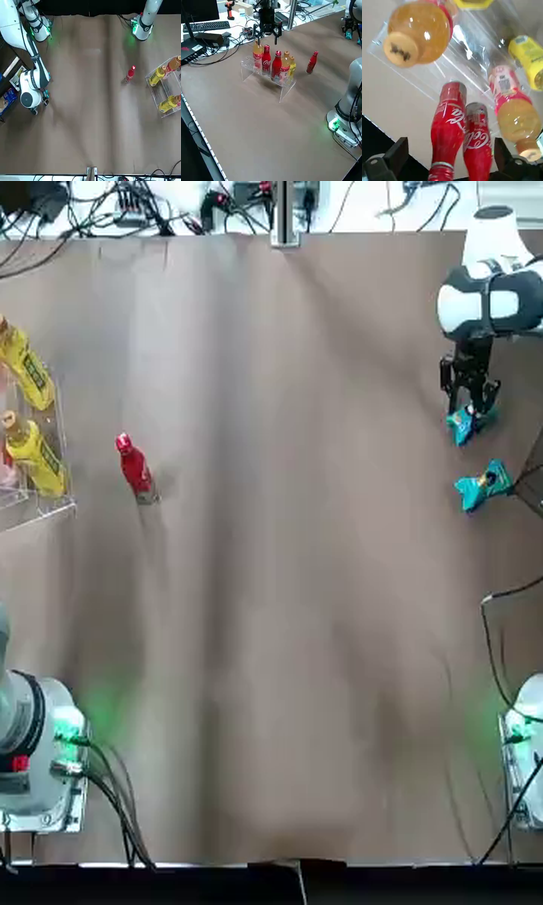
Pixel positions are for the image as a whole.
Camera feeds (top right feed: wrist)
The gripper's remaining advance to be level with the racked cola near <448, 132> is 4 cm.
